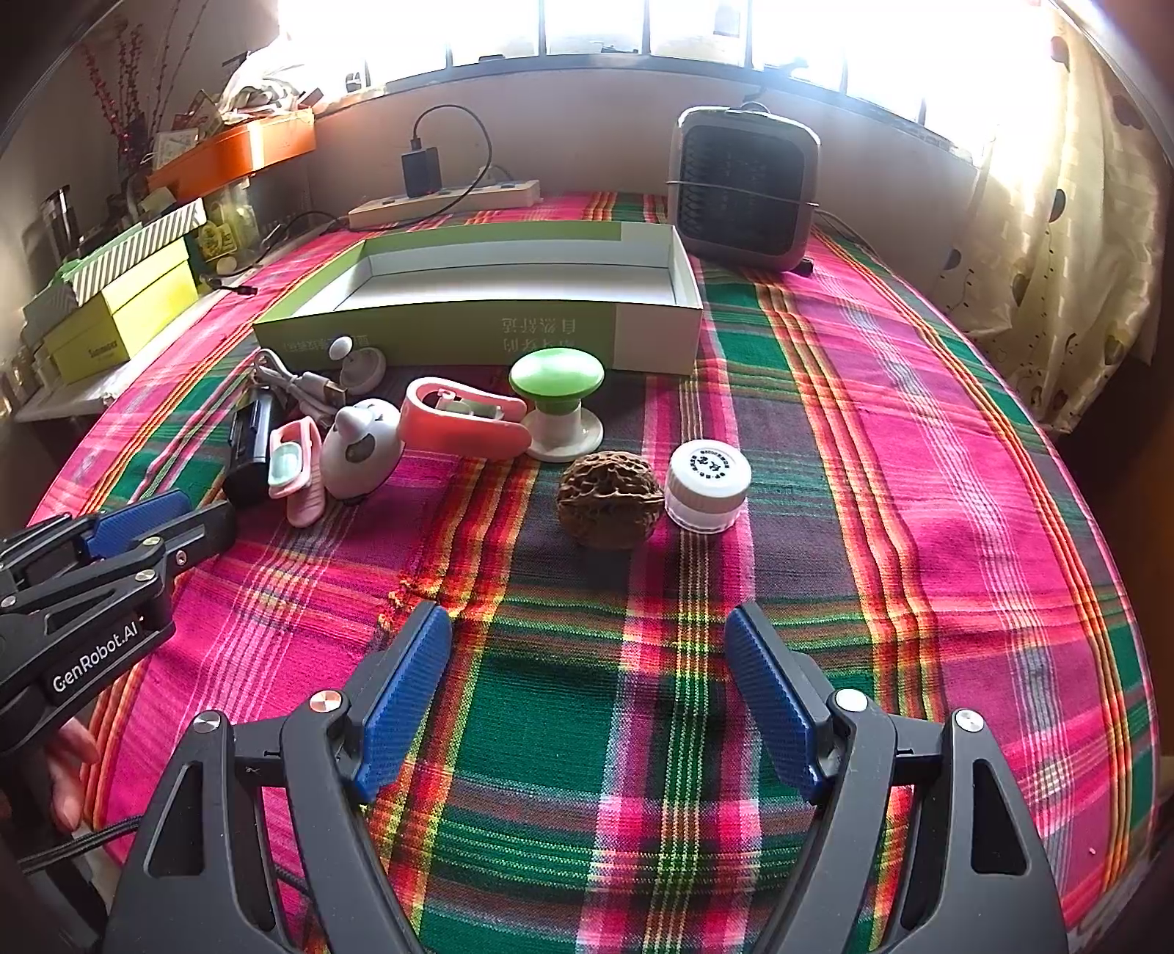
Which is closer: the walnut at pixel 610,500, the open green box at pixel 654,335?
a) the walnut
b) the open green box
a
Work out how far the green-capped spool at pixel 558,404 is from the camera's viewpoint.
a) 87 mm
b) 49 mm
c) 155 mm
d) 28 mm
c
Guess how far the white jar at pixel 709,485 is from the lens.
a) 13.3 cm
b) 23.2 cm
a
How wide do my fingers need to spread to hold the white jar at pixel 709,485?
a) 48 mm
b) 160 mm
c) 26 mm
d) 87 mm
c
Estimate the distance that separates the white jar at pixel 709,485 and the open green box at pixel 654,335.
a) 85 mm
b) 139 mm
a
